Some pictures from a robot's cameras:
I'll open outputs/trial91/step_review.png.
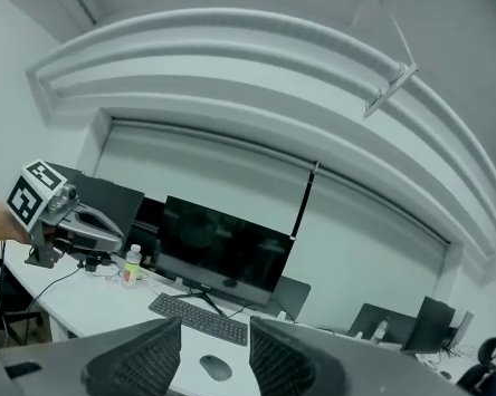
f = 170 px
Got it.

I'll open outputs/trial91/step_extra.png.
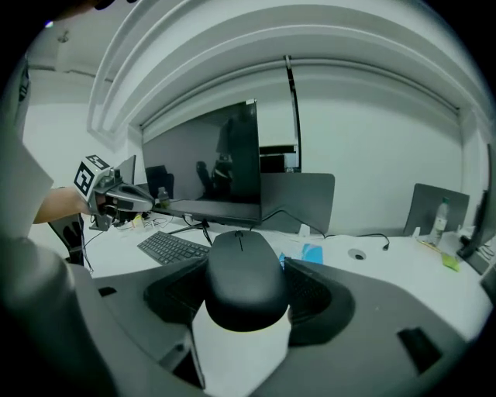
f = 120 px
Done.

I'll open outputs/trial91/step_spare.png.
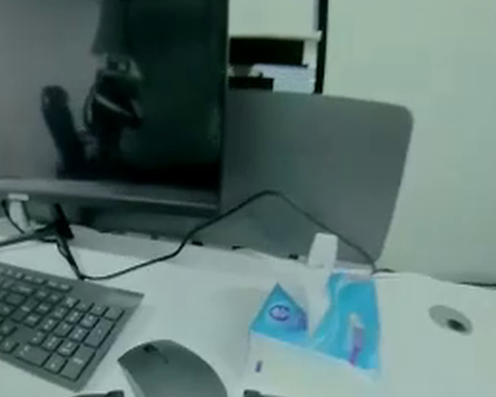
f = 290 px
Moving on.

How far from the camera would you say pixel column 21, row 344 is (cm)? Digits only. 19.3
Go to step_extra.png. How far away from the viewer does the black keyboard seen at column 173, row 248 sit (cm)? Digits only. 36.7
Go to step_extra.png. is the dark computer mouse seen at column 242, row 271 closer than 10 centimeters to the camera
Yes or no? Yes
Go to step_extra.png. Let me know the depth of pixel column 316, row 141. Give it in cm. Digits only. 55.8
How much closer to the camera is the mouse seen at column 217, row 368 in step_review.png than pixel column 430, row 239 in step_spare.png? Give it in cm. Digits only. 36.7
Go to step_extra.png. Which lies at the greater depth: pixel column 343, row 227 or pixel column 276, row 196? pixel column 343, row 227
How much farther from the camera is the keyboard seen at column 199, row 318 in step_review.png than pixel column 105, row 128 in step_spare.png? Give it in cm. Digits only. 22.9
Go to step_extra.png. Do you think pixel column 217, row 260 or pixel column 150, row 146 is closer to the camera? pixel column 217, row 260
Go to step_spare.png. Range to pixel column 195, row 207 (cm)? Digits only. 32.6
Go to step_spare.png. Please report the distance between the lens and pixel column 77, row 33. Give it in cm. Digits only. 28.2
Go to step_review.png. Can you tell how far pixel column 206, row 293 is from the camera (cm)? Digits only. 76.5
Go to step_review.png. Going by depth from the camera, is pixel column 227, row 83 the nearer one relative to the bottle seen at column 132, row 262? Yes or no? No
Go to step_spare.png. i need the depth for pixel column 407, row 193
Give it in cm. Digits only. 67.6
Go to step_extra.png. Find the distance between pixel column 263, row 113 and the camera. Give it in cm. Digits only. 61.9
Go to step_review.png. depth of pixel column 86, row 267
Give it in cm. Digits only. 46.6
